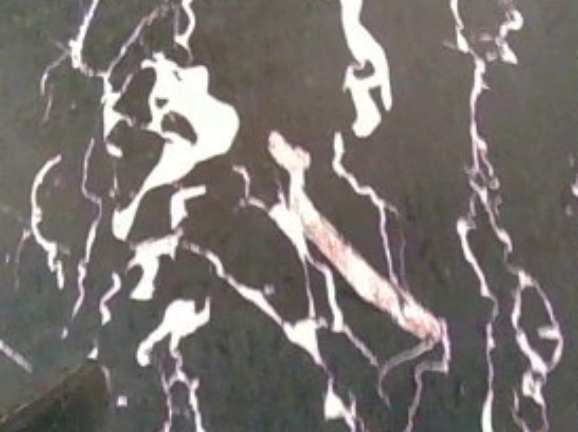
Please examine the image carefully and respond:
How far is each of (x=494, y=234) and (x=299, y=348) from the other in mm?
61

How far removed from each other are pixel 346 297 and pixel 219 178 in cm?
5.1

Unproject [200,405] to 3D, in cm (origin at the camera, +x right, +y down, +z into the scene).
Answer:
(-2.3, 4.9, 21.5)

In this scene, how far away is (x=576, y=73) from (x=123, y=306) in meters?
0.144

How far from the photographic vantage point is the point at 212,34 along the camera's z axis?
0.850 ft

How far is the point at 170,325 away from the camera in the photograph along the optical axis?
0.739 feet

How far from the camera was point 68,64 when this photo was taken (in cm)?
26.3

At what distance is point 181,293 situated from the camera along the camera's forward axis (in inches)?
8.98

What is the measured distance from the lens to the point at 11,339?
0.756 ft

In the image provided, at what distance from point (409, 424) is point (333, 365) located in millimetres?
25

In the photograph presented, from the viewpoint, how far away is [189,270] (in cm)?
23.0

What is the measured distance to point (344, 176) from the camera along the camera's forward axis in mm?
234

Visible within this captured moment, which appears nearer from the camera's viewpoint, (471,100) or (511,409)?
(511,409)

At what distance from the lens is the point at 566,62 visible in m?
0.238

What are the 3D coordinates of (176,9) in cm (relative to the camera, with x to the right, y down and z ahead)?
(-3.4, -6.3, 26.5)

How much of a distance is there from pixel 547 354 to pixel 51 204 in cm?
14.4

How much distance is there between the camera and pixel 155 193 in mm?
241

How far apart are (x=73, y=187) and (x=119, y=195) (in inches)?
0.57

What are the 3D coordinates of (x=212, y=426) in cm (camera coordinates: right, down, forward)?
(-1.9, 5.4, 21.2)

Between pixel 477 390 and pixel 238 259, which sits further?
pixel 238 259
